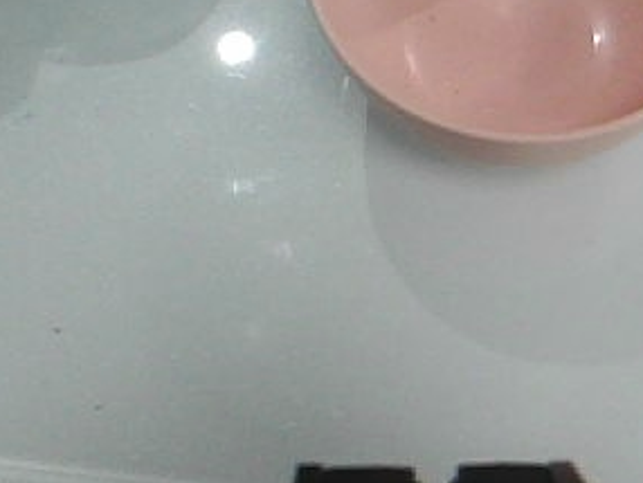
So how far away from us is pixel (527, 169) in this picture?
=> 37cm
Guess how far pixel (610, 407) is from the lens.
=> 33cm
Would you say pixel (392, 268) lies more than 20cm from where the camera is? (Y/N)
=> Y
How far from the camera would you say pixel (167, 313) is?
=> 36cm
Tell me the distance from the camera to pixel (372, 261).
=> 36cm
